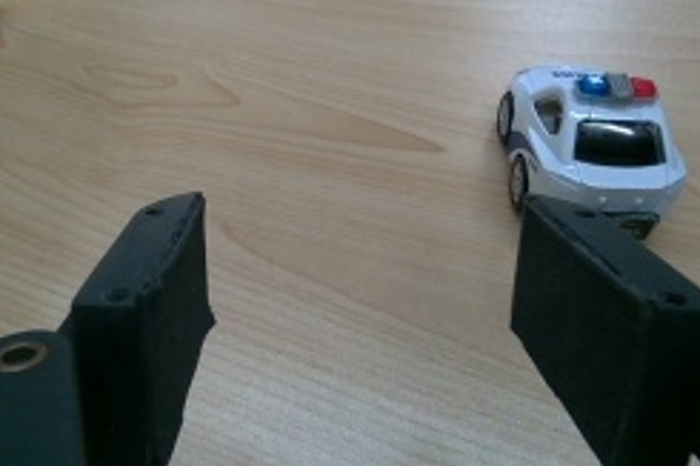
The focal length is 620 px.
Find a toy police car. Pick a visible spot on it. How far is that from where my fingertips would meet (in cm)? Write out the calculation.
Where the fingertips would meet: pixel (356, 253), depth: about 11.2 cm
Toy police car: pixel (592, 141), depth: about 16.3 cm
Ahead = object depth - fingertip depth = 16.3 - 11.2 = 5.1 cm
Right of the fingertips: about 6.7 cm
Down from the fingertips: about -2.6 cm
Distance = sqrt(ahead^2 + right^2 + down^2) = sqrt(5.1^2 + 6.7^2 + (-2.6)^2) = 8.8 cm
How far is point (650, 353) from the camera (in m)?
0.07
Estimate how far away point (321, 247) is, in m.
0.18
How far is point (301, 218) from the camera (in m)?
0.19
